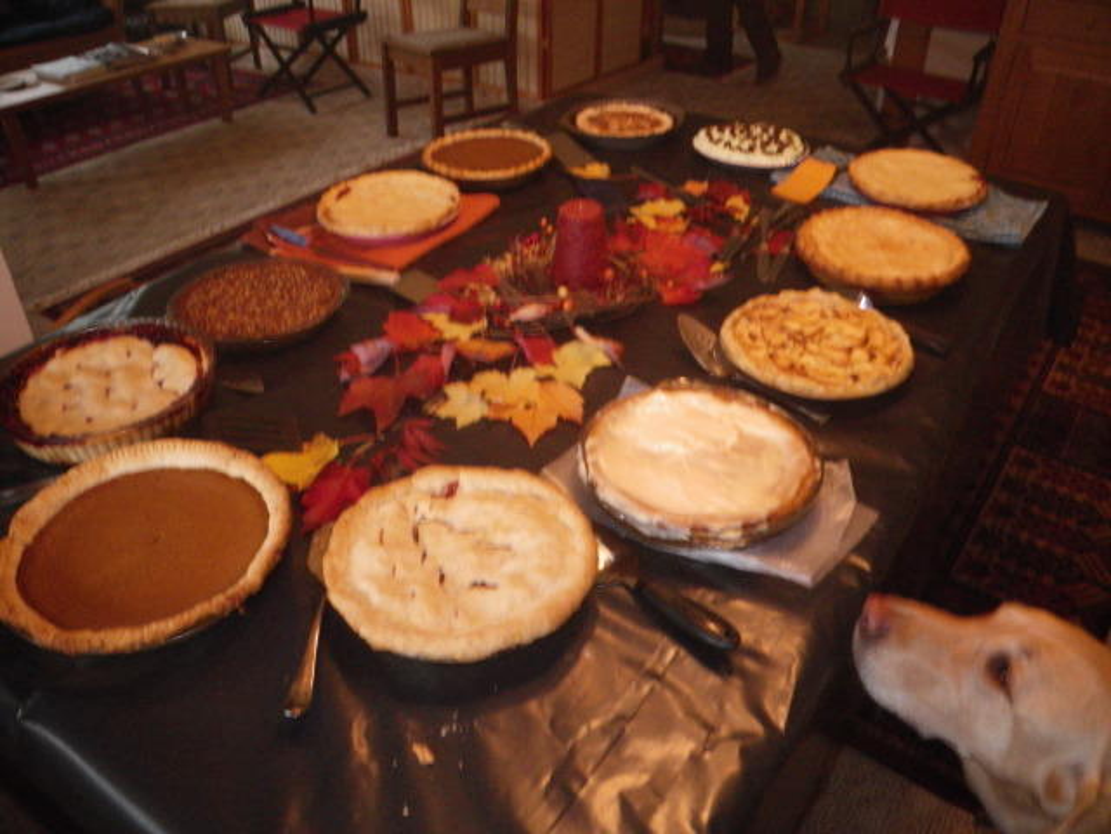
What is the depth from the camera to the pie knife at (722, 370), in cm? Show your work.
Edge pixels: (677, 317), (823, 426)
Actual size across the view ≈ 24.0 cm
Size in the image = sqrt((823 - 677)^2 + (426 - 317)^2) = 182 px
Focal length ≈ 900 px
Depth = focal length * actual size / size in the image = 900 * 24.0 / 182 = 118.7 cm
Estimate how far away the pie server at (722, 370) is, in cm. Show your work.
Edge pixels: (676, 317), (822, 426)
Actual size across the view ≈ 24.0 cm
Size in the image = sqrt((822 - 676)^2 + (426 - 317)^2) = 182 px
Depth = focal length * actual size / size in the image = 900 * 24.0 / 182 = 118.7 cm
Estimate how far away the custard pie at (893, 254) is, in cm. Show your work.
Edge pixels: (798, 226), (963, 275)
Actual size across the view ≈ 27.5 cm
Size in the image = sqrt((963 - 798)^2 + (275 - 226)^2) = 172 px
Depth = focal length * actual size / size in the image = 900 * 27.5 / 172 = 143.9 cm
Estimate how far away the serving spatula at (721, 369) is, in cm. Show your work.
Edge pixels: (677, 317), (823, 425)
Actual size across the view ≈ 24.0 cm
Size in the image = sqrt((823 - 677)^2 + (425 - 317)^2) = 182 px
Depth = focal length * actual size / size in the image = 900 * 24.0 / 182 = 118.7 cm
